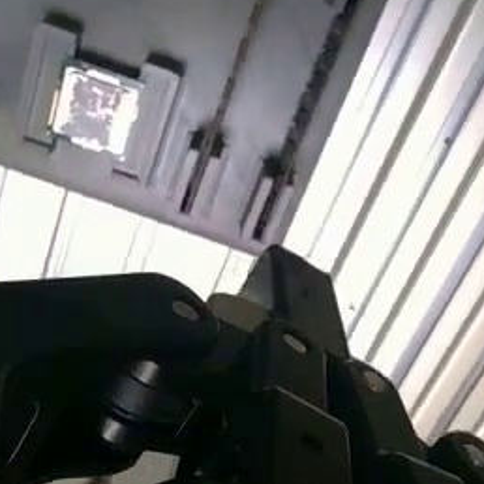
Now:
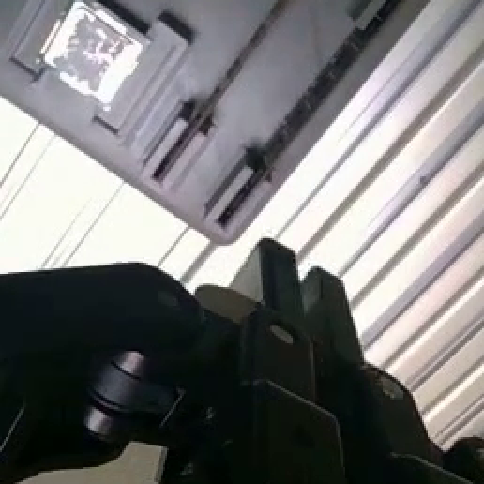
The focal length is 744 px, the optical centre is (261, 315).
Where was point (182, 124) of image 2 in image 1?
[194, 154]
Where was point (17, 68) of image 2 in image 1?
[33, 145]
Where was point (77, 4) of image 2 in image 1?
[69, 70]
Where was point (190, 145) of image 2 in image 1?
[207, 171]
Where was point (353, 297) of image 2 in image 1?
[410, 274]
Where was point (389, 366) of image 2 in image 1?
[466, 333]
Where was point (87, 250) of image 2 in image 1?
hidden
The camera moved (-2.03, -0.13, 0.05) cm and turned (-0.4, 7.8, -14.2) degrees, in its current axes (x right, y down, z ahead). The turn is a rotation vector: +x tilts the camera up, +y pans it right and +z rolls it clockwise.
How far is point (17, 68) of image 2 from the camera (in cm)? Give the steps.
In image 1: (33, 145)
Lens distortion: small
With the camera's turn undone = (33, 145) rotated by (0.4, -7.8, 14.2) degrees = (-30, 65)
Shift in x = -30 − 17 = -47 px
Pixels from centre = -30 − 261 = -291 px
Depth = (focal length × move right − pixels from centre × move ahead) ÷ shift = (744 × (-2.03) − (-291) × 0.05) ÷ (-47) = (-1510.32 − (-14.55)) ÷ (-47) = -1495.77 ÷ (-47) = 31.8 cm
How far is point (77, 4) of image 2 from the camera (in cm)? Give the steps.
In image 1: (69, 70)
Lens distortion: small
With the camera's turn undone = (69, 70) rotated by (0.4, -7.8, 14.2) degrees = (28, 0)
Shift in x = 28 − 77 = -49 px
Pixels from centre = 28 − 261 = -233 px
Depth = (focal length × move right − pixels from centre × move ahead) ÷ shift = (744 × (-2.03) − (-233) × 0.05) ÷ (-49) = (-1510.32 − (-11.65)) ÷ (-49) = -1498.67 ÷ (-49) = 30.6 cm
